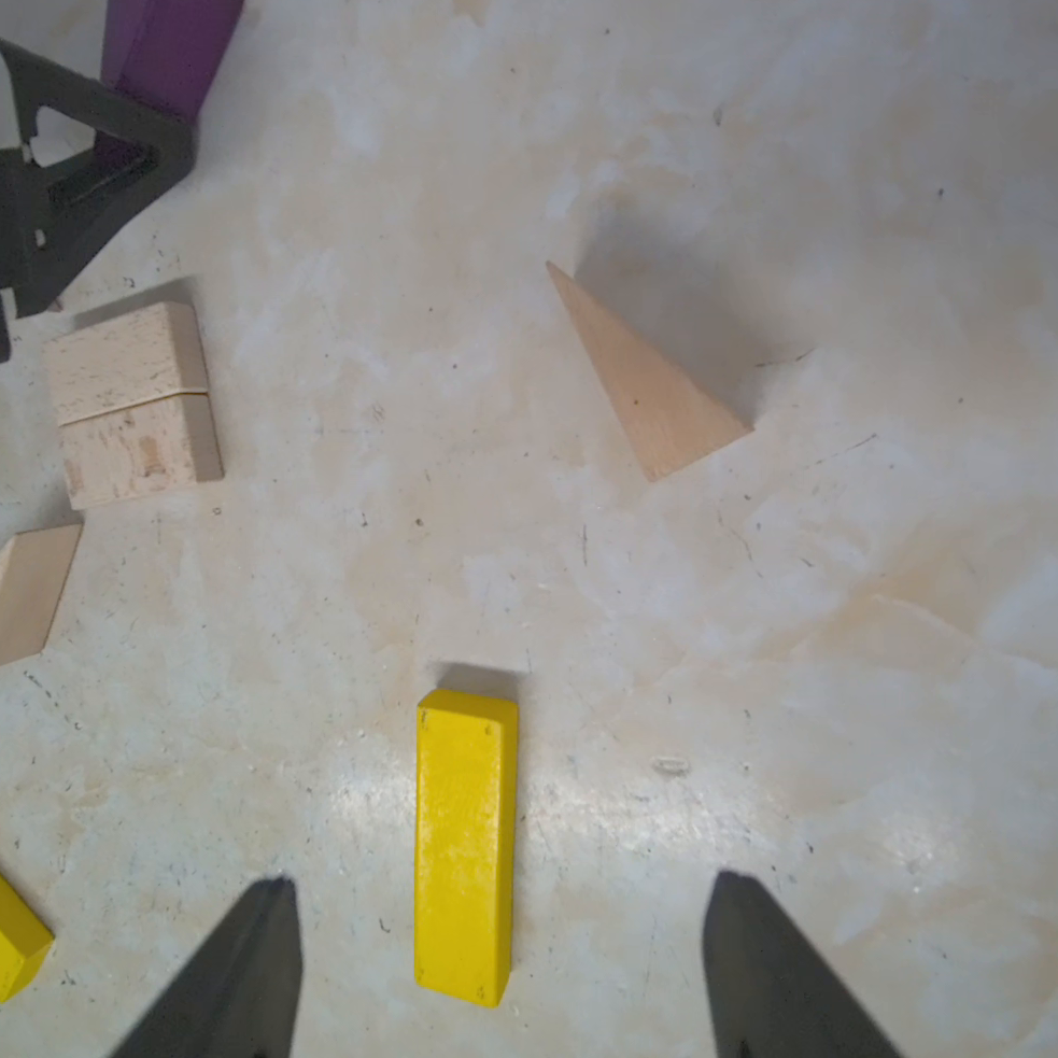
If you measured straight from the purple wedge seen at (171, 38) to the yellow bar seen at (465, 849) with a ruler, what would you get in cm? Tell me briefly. Straight line: 25.3 centimetres.
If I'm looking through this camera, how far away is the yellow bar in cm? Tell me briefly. 22.5 centimetres or so.
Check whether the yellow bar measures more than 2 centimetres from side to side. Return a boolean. true
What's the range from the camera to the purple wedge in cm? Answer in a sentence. The camera is 22.7 centimetres from the purple wedge.
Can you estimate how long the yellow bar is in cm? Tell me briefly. Around 9.2 centimetres, longest side.
